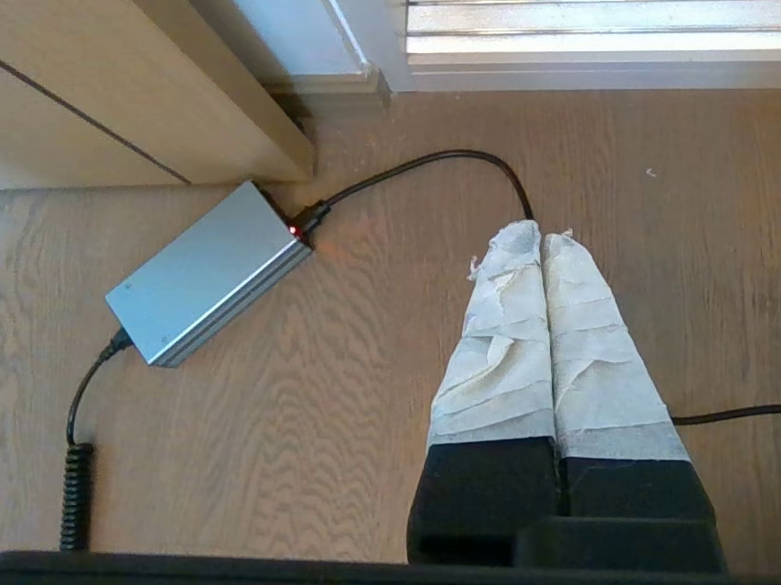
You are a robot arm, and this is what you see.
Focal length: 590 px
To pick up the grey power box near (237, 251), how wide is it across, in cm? 11.4 centimeters.
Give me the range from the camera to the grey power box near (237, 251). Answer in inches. 26.7 inches.
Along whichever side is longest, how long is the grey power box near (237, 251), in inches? 8.7 inches.
